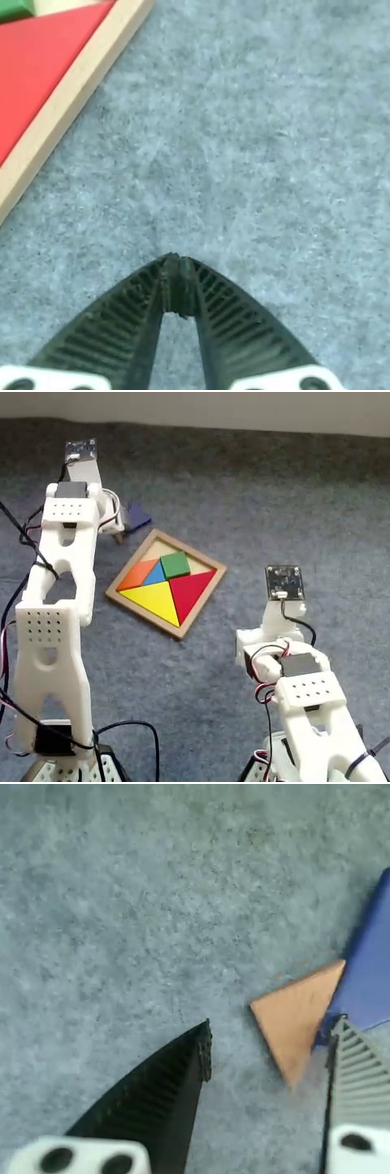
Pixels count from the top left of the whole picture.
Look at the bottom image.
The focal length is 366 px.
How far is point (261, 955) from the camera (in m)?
0.127
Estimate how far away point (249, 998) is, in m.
0.128
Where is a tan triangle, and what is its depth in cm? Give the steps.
Location: (300, 1015)
Edge pixels: (252, 1000), (319, 1026)
Span in pixels = sqrt((319 - 252)**2 + (1026 - 1000)**2) = 72 px
Physical span ~ 2.5 cm
Depth = focal length * physical span / span in pixels = 366 * 2.5 / 72 = 12.7 cm
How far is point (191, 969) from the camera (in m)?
0.126
